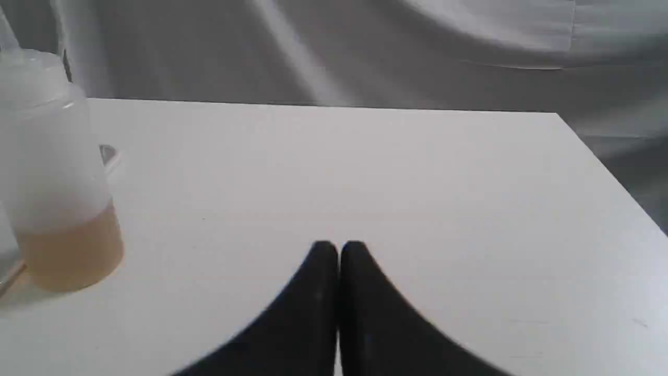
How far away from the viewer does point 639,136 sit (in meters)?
1.280

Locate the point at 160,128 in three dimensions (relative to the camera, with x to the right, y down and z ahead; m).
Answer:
(-0.215, -0.060, 0.580)

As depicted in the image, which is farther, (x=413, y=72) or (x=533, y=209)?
(x=413, y=72)

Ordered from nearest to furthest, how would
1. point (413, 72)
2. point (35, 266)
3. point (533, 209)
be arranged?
point (35, 266) < point (533, 209) < point (413, 72)

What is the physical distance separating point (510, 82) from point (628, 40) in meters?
0.293

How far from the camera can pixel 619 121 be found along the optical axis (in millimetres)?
1250

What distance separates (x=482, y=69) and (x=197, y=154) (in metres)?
0.822

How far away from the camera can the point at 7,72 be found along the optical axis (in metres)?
0.282

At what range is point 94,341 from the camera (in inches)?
12.26

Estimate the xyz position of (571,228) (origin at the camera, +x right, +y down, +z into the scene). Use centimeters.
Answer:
(21.8, 4.8, 43.3)

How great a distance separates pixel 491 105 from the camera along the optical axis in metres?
1.182

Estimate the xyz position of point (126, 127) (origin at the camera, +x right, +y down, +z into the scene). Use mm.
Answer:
(-256, -61, 578)

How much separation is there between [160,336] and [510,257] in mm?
282

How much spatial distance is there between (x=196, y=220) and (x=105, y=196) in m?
0.093

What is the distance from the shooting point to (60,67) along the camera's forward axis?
30.5 centimetres

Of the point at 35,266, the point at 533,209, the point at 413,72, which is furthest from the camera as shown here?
the point at 413,72

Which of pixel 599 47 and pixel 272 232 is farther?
pixel 599 47

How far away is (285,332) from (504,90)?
1192mm

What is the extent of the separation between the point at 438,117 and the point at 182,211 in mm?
356

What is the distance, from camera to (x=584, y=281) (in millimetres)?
377

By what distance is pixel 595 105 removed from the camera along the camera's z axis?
3.983ft

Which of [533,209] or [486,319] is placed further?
[533,209]

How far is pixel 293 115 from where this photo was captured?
0.621m
